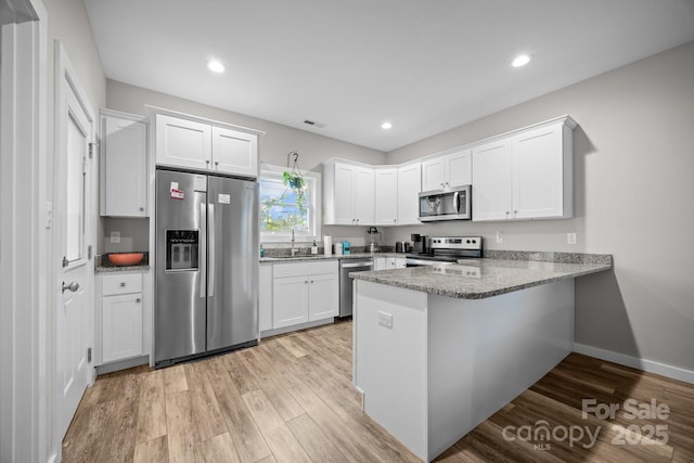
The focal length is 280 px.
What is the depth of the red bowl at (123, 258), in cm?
251.4
